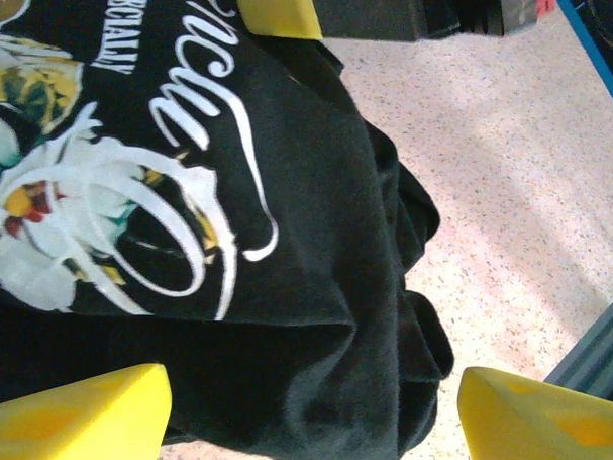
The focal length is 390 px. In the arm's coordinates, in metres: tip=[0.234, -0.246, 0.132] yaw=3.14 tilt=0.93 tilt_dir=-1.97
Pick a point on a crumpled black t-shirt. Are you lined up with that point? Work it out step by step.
Crumpled black t-shirt: at (318, 304)
Where the gripper would land, going straight down: (257, 387)
Offset right in the image ≈ 0.008 m
Offset up in the image ≈ 0.023 m
Image right, in the arm's axes = (cos(yaw), sin(yaw)) = (cos(3.14), sin(3.14)) = (-1.000, 0.002)
Image up, in the arm's axes = (-sin(yaw), cos(yaw)) = (-0.002, -1.000)
Move = offset right × image right + offset up × image up = 0.008 × (-1.000, 0.002) + 0.023 × (-0.002, -1.000) = (-0.008, -0.023) m
New position = tip + move = (0.234, -0.246) + (-0.008, -0.023) = (0.226, -0.269) m
Length of the move = √((-0.008)² + (-0.023)²) = 0.024 m
Lined up (within 0.02 m)? 0.024 ≥ 0.02, so no
